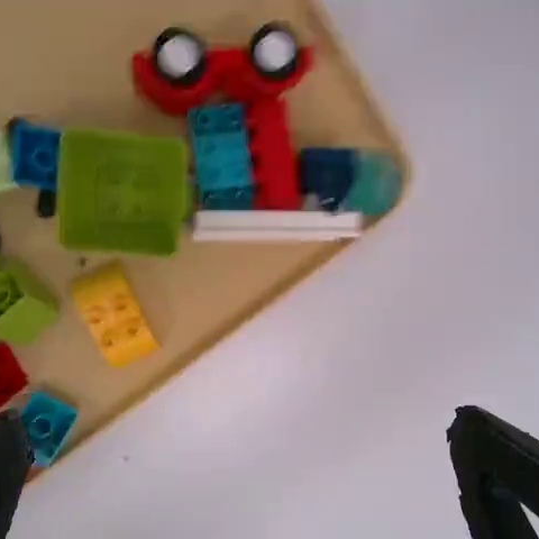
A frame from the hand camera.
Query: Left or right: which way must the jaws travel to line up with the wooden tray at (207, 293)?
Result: left
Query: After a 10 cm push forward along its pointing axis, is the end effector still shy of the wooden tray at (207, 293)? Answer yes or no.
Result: Yes
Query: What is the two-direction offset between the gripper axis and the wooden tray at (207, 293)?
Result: Left by 2.2 cm, down by 6.9 cm
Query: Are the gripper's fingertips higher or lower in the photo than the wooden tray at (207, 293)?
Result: Lower
